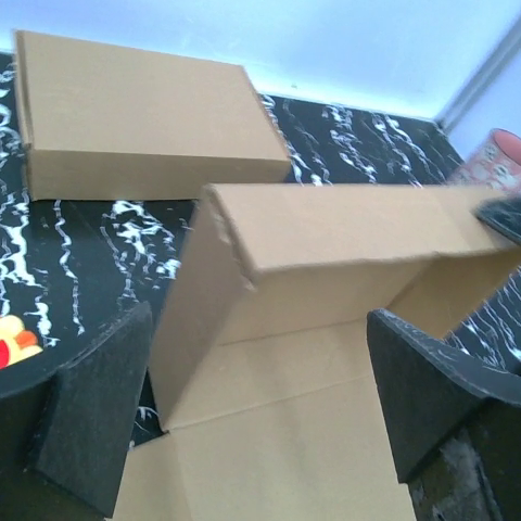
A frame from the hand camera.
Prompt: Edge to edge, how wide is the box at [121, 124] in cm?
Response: 26

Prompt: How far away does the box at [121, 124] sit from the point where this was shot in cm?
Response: 40

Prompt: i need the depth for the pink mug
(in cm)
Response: 55

